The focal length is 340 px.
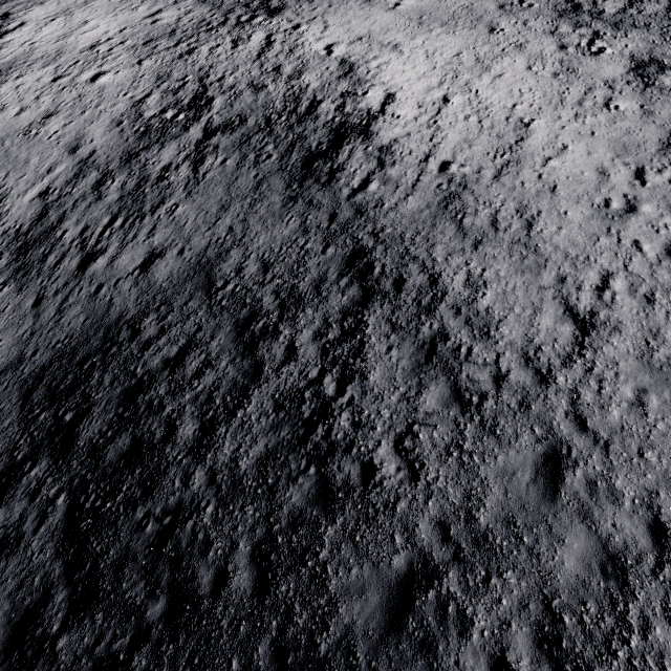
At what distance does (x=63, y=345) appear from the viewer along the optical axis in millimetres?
12141

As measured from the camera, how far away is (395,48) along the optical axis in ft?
66.5

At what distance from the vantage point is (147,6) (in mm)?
29391

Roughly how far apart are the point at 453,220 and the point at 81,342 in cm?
1401

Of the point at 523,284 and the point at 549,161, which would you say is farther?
the point at 549,161

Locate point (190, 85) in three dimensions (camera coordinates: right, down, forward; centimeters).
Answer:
(-866, -1492, 2002)

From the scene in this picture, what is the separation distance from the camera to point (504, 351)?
30.0 feet

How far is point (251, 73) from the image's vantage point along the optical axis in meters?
20.0

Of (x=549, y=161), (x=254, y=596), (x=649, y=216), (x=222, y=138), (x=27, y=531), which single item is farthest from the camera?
(x=222, y=138)

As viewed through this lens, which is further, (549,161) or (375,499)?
(549,161)

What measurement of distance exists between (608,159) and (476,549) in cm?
1483

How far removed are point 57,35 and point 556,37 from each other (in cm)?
3659

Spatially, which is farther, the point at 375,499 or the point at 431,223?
the point at 431,223

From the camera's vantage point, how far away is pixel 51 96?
2116cm

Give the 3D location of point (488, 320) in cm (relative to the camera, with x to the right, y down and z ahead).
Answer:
(440, -44, 969)

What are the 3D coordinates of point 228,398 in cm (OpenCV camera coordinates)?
(-316, 187, 987)

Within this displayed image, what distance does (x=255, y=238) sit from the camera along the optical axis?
12922 mm

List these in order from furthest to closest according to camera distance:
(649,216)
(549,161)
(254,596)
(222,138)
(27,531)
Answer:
(222,138), (549,161), (649,216), (27,531), (254,596)

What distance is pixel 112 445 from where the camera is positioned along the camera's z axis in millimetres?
9930

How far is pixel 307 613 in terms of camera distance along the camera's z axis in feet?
23.1

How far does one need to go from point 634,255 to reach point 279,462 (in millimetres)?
12251

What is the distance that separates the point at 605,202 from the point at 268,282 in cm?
1206

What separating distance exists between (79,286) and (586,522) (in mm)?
17664
